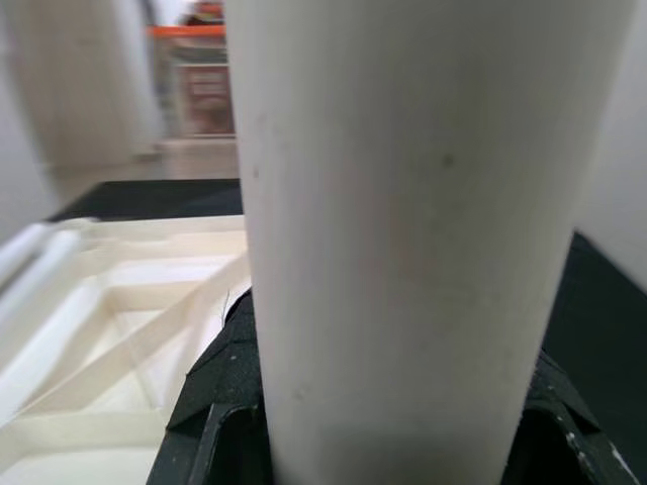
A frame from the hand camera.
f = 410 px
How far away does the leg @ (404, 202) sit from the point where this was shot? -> The leg @ (404, 202) sits about 4.4 cm away.
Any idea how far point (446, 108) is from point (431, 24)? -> It's about 0.8 cm.
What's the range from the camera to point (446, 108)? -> It's roughly 4.0 cm from the lens.
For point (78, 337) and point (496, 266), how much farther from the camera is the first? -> 32.6 cm behind.
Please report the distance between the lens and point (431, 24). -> The depth is 3.7 cm.
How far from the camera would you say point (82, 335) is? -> Point (82, 335) sits about 37.6 cm away.
